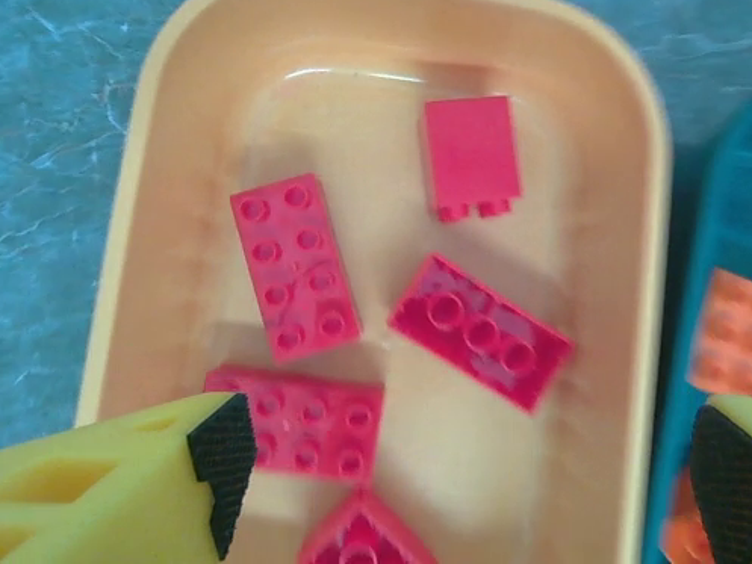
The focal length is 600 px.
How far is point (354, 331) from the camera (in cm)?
21.6
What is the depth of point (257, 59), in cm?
22.0
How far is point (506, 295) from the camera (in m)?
0.243
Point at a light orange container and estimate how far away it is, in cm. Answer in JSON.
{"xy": [298, 65], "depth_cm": 23.3}
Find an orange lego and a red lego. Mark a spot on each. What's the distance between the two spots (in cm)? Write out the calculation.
Orange lego: pixel (746, 313), depth ≈ 23.7 cm
Red lego: pixel (447, 313), depth ≈ 21.9 cm
Offset in the image plane ≈ 12.0 cm
Depth offset = 23.7 - 21.9 = 1.8 cm
Total distance = √(offset in the image plane² + depth offset²) = √(12.0² + 1.8²) = 12.1 cm
